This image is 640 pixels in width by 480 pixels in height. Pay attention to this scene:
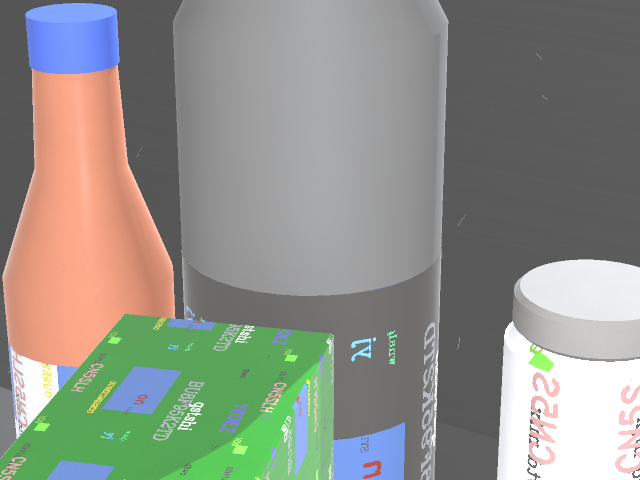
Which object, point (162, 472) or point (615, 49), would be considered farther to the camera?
point (615, 49)

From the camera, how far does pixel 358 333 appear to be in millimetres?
454

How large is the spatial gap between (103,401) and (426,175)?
0.444 feet

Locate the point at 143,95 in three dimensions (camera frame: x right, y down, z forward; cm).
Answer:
(-12.8, -10.5, 103.6)

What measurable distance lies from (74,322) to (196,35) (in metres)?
0.11

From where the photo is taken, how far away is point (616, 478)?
1.617 feet

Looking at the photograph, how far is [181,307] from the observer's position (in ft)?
3.55

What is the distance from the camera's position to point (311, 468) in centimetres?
39.6

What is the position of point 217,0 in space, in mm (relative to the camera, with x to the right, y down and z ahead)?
(-31, -72, 431)

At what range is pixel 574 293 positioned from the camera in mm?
497

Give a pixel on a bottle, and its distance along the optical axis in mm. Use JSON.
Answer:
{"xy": [77, 212], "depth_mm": 481}

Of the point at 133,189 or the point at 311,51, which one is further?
the point at 133,189

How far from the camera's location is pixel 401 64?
0.43 metres

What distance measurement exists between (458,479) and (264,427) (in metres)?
0.30

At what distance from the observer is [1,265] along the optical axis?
1.18 meters

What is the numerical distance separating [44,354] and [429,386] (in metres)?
0.13

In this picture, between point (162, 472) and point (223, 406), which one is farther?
point (223, 406)

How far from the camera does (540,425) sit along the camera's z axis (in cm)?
49.4
